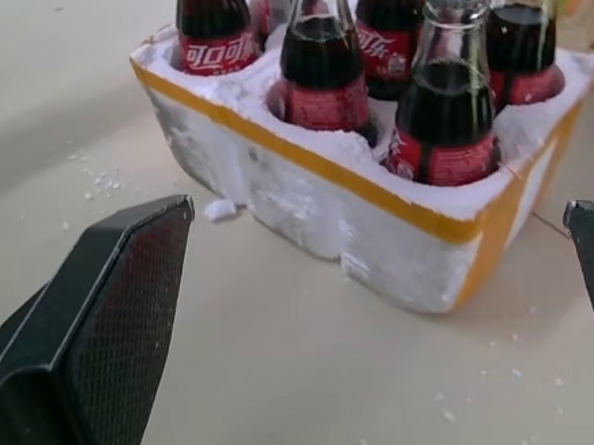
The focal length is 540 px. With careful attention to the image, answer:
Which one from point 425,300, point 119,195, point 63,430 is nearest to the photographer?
point 63,430

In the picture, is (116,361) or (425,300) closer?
(116,361)

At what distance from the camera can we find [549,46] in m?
0.269

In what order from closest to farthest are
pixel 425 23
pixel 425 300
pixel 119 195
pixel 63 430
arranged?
pixel 63 430 → pixel 425 23 → pixel 425 300 → pixel 119 195

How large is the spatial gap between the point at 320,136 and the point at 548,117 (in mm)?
116

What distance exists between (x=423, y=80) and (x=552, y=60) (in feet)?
0.296

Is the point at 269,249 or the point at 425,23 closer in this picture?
the point at 425,23

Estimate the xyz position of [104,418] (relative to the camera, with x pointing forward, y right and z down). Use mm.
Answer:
(67, -23, 24)

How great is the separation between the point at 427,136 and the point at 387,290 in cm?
9.9

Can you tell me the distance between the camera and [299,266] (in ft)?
1.146

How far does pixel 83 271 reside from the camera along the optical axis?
69 mm

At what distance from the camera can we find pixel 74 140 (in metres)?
0.458

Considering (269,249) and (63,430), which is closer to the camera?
(63,430)

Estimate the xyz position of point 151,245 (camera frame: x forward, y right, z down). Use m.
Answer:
(0.082, -0.022, 0.003)

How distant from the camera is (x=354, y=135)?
273 mm

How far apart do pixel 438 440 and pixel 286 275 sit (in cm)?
12.9

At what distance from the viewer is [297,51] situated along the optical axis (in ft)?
0.888

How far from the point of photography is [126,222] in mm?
82

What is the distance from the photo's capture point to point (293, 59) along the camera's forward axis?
10.79 inches

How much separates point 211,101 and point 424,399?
0.199 m

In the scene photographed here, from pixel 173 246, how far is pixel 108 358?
29 millimetres

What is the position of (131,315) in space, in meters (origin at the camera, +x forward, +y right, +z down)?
(0.074, -0.022, 0.012)

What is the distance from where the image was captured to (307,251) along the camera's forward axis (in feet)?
1.162
